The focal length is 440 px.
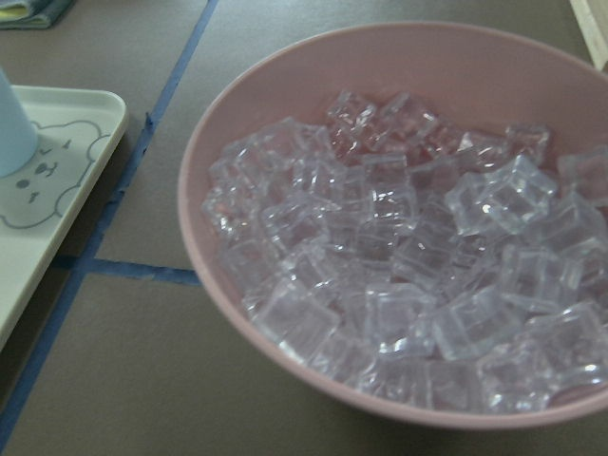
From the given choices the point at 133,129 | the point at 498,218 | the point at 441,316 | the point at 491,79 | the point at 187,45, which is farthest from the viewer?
the point at 187,45

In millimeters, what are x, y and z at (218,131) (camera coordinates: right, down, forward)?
(-38, -44, 198)

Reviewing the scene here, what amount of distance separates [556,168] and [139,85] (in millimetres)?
318

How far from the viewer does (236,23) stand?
41.7 centimetres

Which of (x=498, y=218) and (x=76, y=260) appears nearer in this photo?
(x=498, y=218)

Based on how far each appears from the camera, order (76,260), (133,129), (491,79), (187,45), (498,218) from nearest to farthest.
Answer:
1. (498,218)
2. (491,79)
3. (76,260)
4. (133,129)
5. (187,45)

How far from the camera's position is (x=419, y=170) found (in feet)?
0.75

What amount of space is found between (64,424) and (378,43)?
250mm

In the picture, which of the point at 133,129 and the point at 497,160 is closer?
the point at 497,160

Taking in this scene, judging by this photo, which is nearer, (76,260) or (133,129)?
(76,260)

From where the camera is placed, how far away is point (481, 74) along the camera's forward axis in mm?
229

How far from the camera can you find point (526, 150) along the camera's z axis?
228 millimetres

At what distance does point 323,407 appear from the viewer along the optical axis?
8.61 inches

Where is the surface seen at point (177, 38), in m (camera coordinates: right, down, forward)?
(-0.118, -0.178, 0.408)

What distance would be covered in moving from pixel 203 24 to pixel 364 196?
29.7 centimetres

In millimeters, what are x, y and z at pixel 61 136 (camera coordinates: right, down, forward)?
(-186, -72, 337)

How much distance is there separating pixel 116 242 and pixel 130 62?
0.19 meters

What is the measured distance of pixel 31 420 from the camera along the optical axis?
223 millimetres

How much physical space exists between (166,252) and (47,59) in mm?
258

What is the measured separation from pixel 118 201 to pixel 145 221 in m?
0.03

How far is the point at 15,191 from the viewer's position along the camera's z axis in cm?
30.9

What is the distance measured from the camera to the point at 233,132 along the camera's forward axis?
20.5cm

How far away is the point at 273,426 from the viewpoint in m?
0.21
